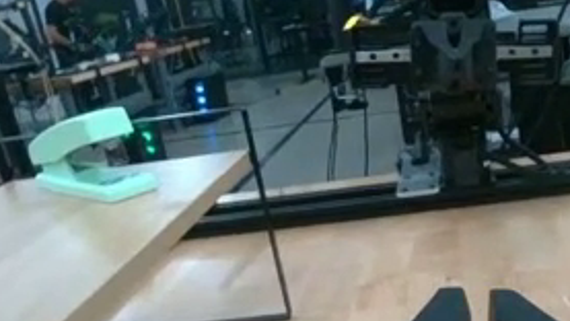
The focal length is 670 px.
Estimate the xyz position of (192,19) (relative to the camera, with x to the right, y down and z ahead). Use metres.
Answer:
(-0.623, -0.998, 5.050)

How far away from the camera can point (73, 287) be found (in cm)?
30.2

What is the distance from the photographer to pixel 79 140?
45.3cm

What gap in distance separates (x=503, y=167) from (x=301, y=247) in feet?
0.866

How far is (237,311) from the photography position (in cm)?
59.2

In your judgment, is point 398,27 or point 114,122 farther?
point 398,27

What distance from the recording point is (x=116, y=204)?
0.436 meters

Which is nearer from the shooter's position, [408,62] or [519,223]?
[408,62]

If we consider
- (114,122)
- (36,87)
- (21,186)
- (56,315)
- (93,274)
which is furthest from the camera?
(36,87)

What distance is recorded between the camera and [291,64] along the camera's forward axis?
497.0cm

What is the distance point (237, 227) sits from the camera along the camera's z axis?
807mm

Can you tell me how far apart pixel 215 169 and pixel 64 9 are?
15.918 feet

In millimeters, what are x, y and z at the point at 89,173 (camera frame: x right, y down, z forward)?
(-123, 10, 467)

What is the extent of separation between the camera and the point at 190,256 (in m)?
0.764

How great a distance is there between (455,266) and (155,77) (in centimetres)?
471.9

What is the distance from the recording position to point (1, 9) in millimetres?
4897

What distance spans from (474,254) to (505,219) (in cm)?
9.5

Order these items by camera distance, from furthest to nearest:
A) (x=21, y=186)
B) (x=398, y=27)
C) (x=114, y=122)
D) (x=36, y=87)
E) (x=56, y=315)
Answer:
(x=36, y=87)
(x=398, y=27)
(x=21, y=186)
(x=114, y=122)
(x=56, y=315)

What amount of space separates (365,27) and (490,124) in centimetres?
22.5

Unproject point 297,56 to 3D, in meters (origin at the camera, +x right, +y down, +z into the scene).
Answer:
(0.114, -0.750, 4.976)

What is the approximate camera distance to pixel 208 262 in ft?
2.415

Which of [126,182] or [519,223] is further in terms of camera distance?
[519,223]

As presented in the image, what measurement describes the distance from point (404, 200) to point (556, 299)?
0.286 metres
